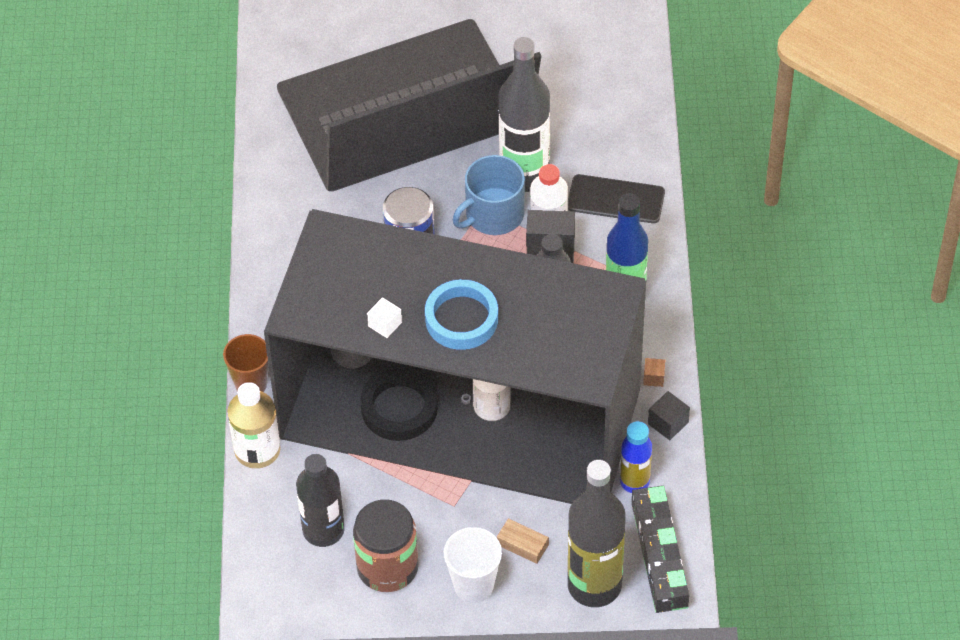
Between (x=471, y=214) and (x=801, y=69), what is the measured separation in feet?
3.449

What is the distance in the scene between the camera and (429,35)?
4.406 metres

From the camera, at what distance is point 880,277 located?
5.281 m

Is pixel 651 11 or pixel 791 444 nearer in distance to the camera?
pixel 651 11

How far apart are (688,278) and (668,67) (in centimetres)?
40.7

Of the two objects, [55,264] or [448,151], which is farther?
[55,264]

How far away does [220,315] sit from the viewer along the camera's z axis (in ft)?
17.245

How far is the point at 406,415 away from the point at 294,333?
12.02 inches

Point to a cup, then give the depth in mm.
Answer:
(247, 360), 4042 mm

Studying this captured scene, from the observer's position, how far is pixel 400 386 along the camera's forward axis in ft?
13.248

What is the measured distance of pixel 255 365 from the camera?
4.049 metres

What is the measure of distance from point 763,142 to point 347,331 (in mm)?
1889

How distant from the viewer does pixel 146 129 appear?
18.089ft

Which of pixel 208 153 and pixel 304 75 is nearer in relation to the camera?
pixel 304 75

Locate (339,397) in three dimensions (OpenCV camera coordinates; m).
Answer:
(-0.203, 0.112, 4.029)

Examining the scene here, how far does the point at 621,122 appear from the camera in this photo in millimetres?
4315

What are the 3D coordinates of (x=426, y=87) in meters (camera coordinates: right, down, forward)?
(-0.083, -0.363, 4.345)

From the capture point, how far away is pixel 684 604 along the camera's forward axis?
3.818 metres

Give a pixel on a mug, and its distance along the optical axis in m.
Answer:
(493, 196), 4.229 m
